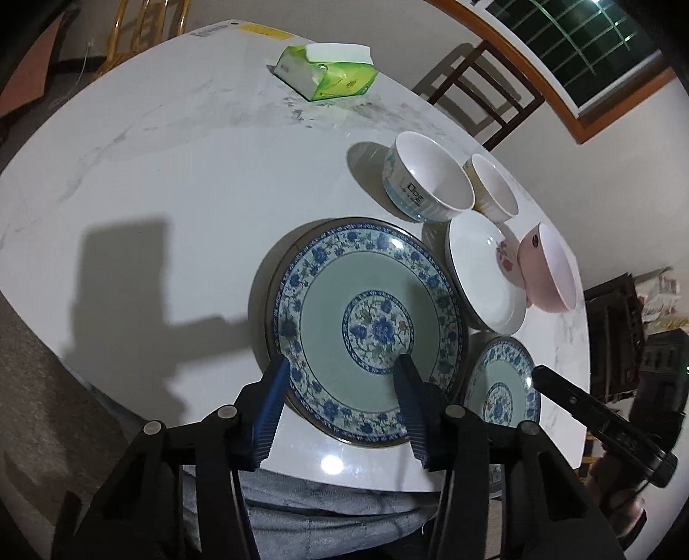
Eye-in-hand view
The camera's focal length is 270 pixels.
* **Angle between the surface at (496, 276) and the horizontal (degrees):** 13 deg
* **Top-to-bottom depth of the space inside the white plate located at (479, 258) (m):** 0.03 metres
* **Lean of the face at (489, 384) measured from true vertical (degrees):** 87 deg
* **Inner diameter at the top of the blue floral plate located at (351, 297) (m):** 0.18 metres
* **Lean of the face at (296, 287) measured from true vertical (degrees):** 64 deg
